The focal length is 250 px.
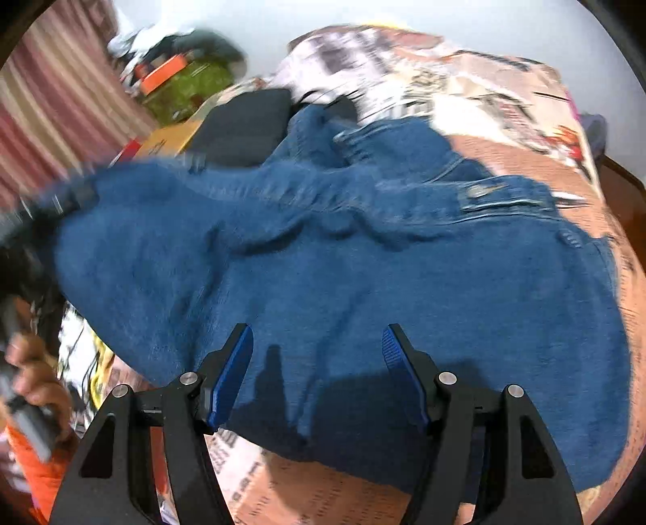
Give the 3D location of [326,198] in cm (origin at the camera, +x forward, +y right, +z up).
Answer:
(17.5, 0.8, 4.9)

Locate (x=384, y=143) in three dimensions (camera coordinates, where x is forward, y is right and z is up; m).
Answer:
(0.206, 0.065, 0.115)

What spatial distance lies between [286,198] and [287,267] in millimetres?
52

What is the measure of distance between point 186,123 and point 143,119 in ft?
3.346

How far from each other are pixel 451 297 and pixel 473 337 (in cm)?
3.0

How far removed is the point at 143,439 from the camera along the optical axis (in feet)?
0.164

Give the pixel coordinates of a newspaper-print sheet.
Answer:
[505, 101]

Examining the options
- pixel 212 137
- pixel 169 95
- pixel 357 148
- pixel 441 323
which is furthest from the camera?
pixel 169 95

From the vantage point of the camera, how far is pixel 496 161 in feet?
0.560

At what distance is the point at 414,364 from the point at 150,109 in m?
1.828

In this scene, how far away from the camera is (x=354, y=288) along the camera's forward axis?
155 millimetres

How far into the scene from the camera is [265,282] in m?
0.164

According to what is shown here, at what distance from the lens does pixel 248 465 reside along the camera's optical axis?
0.169 m

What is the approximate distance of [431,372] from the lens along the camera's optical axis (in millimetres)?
75

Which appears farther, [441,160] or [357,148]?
[357,148]

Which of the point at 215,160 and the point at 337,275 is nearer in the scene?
the point at 337,275

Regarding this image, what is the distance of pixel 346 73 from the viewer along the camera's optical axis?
383mm

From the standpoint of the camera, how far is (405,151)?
198 millimetres

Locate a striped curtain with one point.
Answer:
(53, 101)
